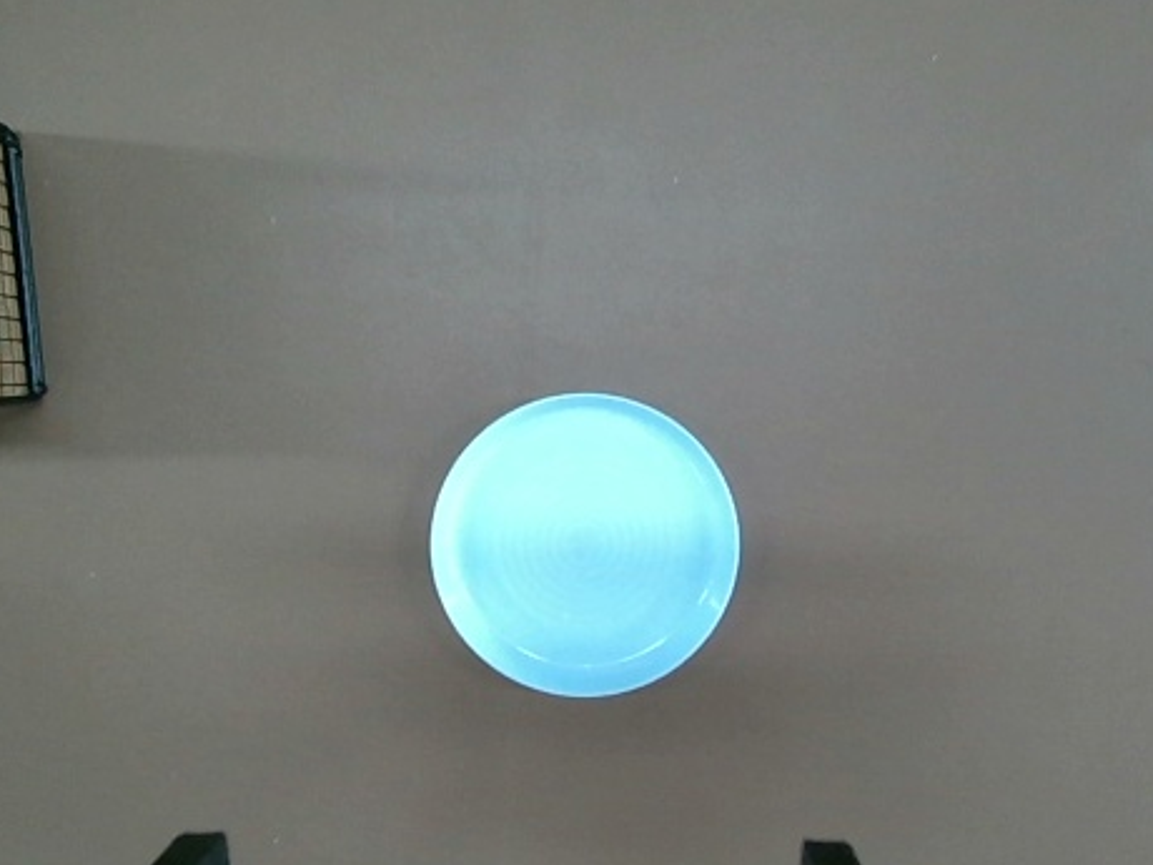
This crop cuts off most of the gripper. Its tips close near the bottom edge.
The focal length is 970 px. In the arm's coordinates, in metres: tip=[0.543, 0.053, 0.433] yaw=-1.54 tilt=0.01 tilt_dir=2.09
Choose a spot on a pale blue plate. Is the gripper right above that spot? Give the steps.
Pale blue plate: pixel (587, 525)
Where the gripper would land: (572, 522)
Error right in the picture ≈ 0.010 m
Error up in the picture ≈ -0.002 m
Picture right, in the arm's axes = (cos(yaw), sin(yaw)) = (cos(-1.54), sin(-1.54)) = (0.031, -1.000)
Picture up, in the arm's axes = (-sin(yaw), cos(yaw)) = (1.000, 0.031)
Move = error right × picture right + error up × picture up = 0.010 × (0.031, -1.000) + (-0.002) × (1.000, 0.031) = (-0.002, -0.010) m
New position = tip + move = (0.543, 0.053) + (-0.002, -0.010) = (0.541, 0.043) m
Length of the move = √((-0.002)² + (-0.010)²) = 0.010 m
Lined up (within 0.02 m)? 0.010 < 0.02, so yes
